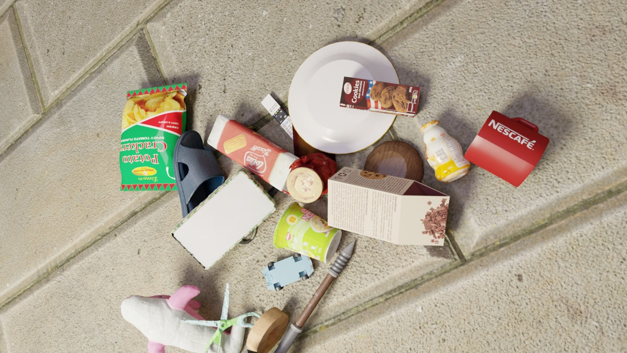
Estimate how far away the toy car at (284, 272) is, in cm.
91.9
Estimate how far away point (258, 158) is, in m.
0.932
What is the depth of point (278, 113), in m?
0.965
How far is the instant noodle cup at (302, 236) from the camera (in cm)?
87.5
